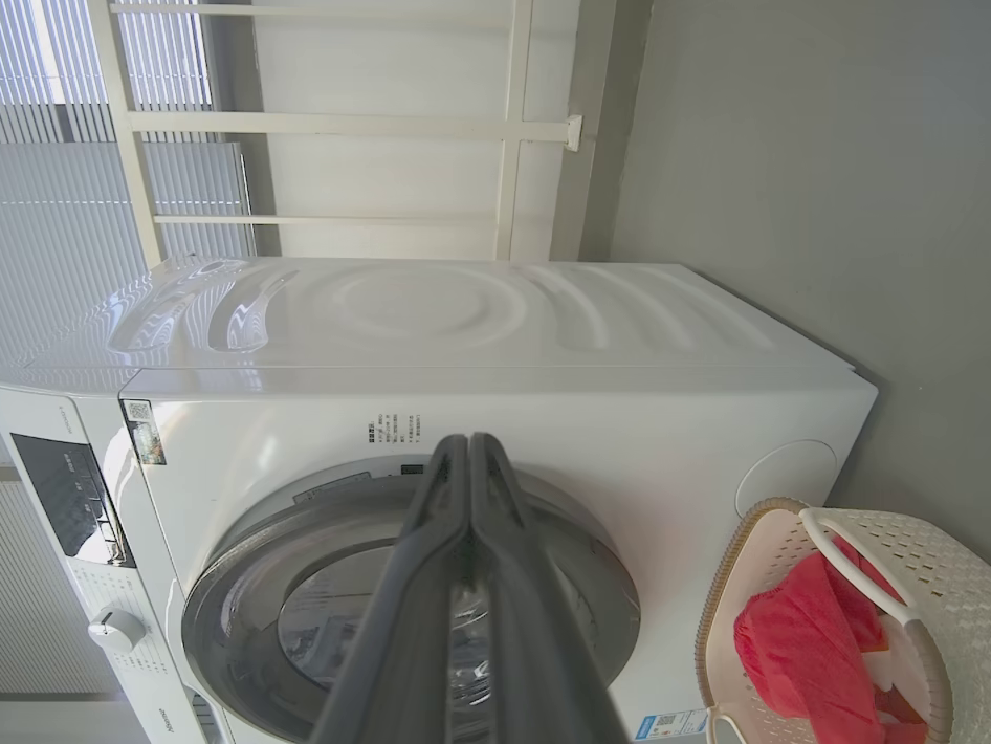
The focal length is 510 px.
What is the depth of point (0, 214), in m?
1.076
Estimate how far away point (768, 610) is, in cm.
42.2
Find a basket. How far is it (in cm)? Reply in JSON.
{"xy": [986, 642], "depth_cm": 28.2}
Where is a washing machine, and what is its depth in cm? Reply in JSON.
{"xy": [227, 417], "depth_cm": 41.4}
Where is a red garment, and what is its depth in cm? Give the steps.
Pixel: (810, 627)
Edge pixels: (759, 693), (885, 639)
Size in pixels = √((885 − 759)² + (693 − 639)²) = 137 px
Actual size ≈ 10.9 cm
Distance from the camera = focal length × actual size ÷ size in pixels = 510 × 10.9 ÷ 137 = 40.6 cm
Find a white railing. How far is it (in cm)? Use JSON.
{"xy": [507, 129], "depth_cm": 103.8}
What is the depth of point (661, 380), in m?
0.440
